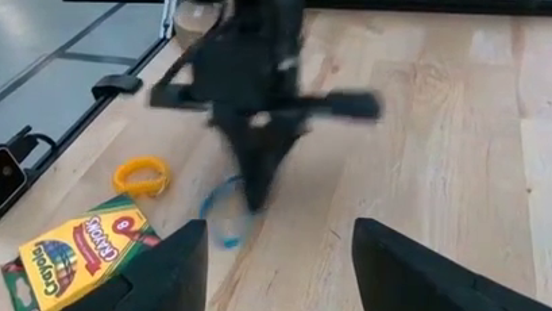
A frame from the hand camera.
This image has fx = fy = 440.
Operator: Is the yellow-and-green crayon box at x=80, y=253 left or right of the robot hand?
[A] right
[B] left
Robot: B
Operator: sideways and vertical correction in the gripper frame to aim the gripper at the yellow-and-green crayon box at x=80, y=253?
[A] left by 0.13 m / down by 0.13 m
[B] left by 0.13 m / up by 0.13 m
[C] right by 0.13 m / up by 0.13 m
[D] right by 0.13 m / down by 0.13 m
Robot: A
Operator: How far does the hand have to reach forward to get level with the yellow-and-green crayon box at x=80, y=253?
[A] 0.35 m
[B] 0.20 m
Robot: B
